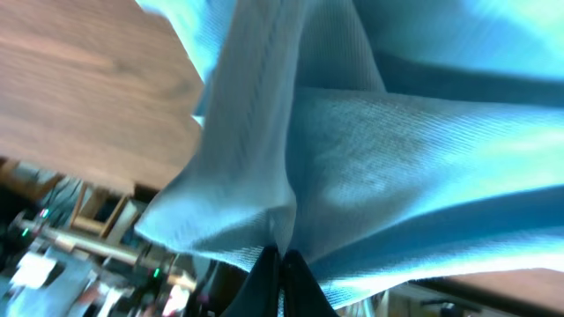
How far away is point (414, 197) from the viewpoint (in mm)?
125

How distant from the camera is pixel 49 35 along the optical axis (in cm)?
15.3

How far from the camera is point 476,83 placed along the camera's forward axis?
4.31 inches

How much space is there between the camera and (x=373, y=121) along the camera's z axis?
112mm

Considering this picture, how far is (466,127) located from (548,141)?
0.038 m

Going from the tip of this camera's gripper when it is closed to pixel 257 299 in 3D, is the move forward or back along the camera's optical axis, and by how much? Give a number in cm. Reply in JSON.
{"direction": "back", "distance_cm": 3.5}

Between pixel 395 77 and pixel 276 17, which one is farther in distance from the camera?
pixel 395 77

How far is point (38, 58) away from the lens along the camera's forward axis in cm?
17.4

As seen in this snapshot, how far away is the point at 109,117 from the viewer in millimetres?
213

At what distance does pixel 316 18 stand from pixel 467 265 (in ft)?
0.402

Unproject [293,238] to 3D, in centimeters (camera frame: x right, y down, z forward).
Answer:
(0.4, 3.1, 11.3)

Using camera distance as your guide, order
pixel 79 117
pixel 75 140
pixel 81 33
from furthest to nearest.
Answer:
pixel 75 140
pixel 79 117
pixel 81 33

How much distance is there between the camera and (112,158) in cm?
28.6

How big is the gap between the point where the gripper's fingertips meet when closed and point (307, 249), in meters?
0.022

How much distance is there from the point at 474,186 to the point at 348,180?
0.198ft

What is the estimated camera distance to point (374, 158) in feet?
0.382

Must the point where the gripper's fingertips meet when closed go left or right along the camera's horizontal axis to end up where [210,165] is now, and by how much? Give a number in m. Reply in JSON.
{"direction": "left", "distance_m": 0.024}

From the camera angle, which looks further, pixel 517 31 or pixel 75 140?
pixel 75 140

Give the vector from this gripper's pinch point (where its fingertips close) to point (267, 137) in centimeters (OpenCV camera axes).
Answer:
(-0.4, -4.1, 0.0)

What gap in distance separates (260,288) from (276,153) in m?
0.046

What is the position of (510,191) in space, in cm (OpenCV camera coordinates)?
(10.6, 1.5, 13.1)

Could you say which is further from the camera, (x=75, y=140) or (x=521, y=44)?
(x=75, y=140)

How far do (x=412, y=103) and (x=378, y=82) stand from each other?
0.051 feet

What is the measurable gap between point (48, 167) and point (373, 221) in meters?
0.436

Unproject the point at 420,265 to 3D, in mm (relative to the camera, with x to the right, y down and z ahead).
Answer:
(59, 46, 122)

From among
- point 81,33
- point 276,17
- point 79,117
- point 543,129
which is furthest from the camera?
point 79,117

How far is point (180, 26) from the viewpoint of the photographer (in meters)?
0.121
